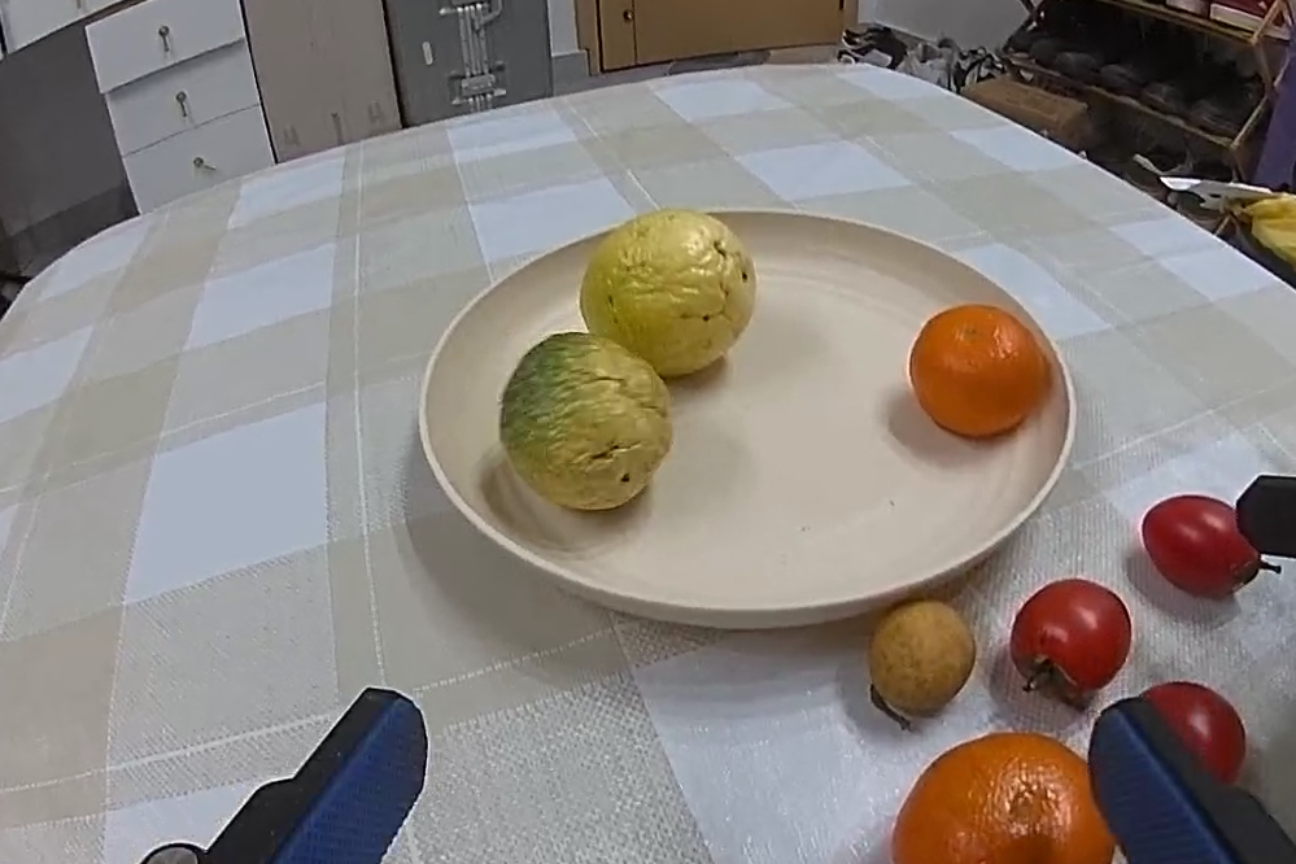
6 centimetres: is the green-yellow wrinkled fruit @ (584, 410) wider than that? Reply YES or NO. NO.
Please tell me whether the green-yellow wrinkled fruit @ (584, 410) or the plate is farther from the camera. The plate.
